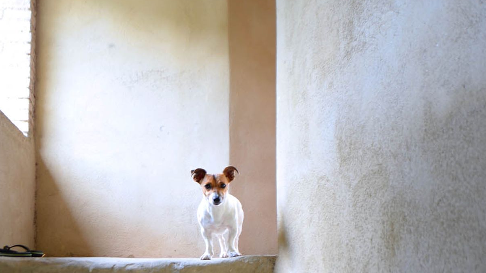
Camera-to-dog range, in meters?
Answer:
2.15 m
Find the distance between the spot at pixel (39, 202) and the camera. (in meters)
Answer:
3.08 m
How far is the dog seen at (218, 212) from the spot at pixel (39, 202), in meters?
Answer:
1.33 m
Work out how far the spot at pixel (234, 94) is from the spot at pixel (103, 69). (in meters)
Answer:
0.78 m
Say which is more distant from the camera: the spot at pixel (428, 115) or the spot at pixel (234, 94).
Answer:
the spot at pixel (234, 94)
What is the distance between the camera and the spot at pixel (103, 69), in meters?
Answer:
3.18 m
